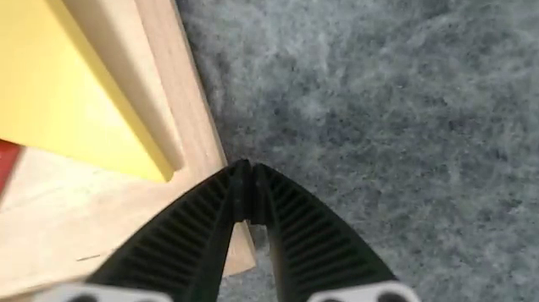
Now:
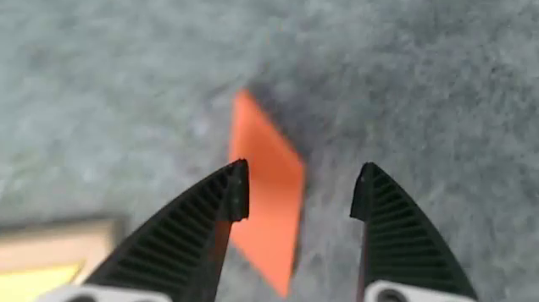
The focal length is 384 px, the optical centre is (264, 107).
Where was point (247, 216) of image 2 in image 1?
moved
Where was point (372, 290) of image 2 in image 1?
on the gripper
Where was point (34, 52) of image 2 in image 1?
out of view
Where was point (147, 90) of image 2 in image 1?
out of view
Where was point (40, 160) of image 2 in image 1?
out of view
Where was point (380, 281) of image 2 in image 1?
on the gripper
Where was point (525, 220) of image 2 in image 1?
out of view
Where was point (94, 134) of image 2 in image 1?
out of view
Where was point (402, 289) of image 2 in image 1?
on the gripper
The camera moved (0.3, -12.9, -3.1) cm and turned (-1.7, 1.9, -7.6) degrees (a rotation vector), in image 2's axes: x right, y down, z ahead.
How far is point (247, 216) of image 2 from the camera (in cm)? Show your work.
Same point in image 1: it moved, so can't triangulate
Depth by eye ≈ 11.6 cm
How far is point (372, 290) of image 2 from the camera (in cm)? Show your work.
Same point in image 1: it moves with the camera, so can't triangulate
Depth by eye ≈ 7.4 cm
